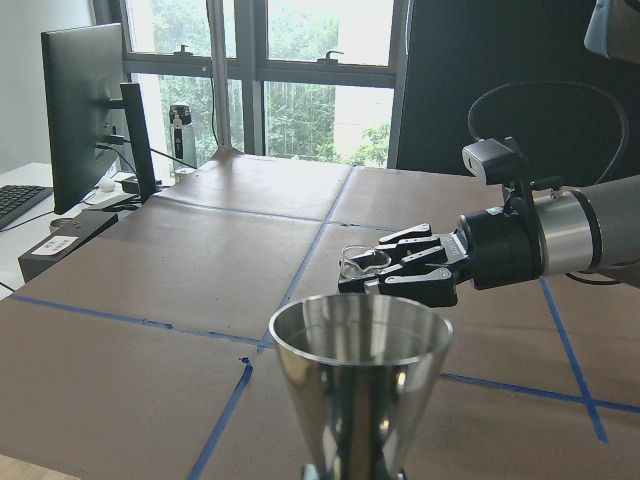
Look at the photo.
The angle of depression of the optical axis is 27°.
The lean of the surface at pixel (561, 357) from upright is 90°.
